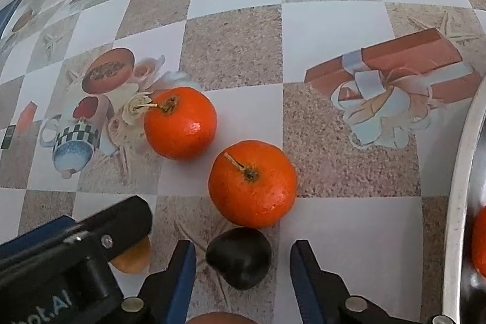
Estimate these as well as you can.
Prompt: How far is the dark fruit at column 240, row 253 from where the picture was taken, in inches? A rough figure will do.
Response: 5 inches

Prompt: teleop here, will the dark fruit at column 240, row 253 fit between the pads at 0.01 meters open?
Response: no

